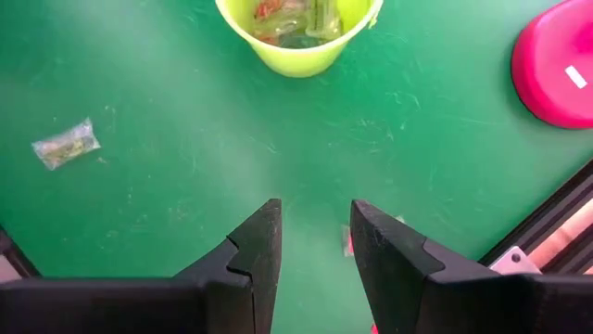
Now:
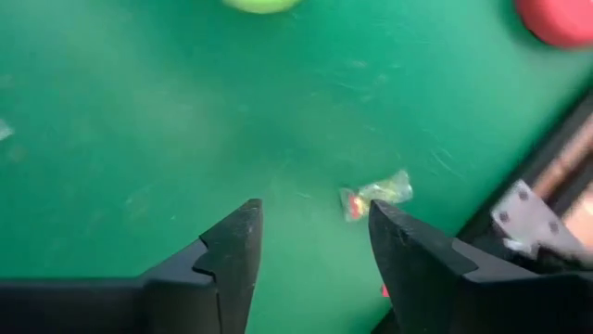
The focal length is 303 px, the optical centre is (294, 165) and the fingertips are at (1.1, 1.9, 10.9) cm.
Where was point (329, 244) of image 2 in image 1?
[327, 275]
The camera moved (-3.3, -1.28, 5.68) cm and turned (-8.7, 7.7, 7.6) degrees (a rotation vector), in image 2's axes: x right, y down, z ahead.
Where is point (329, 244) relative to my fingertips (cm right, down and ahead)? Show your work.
Match in image 1: (327, 275)
Lens distortion: small
Without the rotation = (327, 275) rotated by (8.7, -7.7, -7.6) degrees = (296, 222)
Parallax in x = 296 - 329 = -33 px
Pixels from centre = 296 - 294 = 2 px
Depth = (focal length * move right - pixels from centre * move ahead) / parallax = (303 * (-3.3) - 2 * 5.68) / (-33) = (-999.9 - 11.36) / (-33) = -1011.26 / (-33) = 30.6 cm
Right of the camera = (x - centre x) * depth / focal length = (329 - 294) * 30.6 / 303 = 3.5 cm
Down from the camera = (y - centre y) * depth / focal length = (244 - 165) * 30.6 / 303 = 8.0 cm
From the fingertips = (right, down, depth) - fingertips = (3.5, 8.0, 30.6) - (1.1, 1.9, 10.9) = (2.4, 6.1, 19.7) cm
Would closing now pinch that exact spot? no
